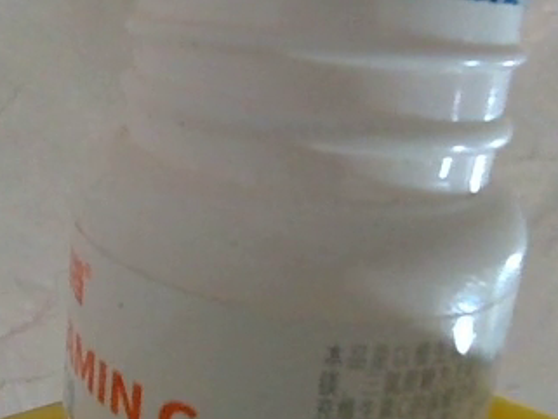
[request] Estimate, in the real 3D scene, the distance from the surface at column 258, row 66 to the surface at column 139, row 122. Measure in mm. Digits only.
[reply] 15
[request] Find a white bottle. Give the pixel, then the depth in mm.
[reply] column 291, row 327, 60 mm
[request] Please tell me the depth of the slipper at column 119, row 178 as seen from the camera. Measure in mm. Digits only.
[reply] slipper not found
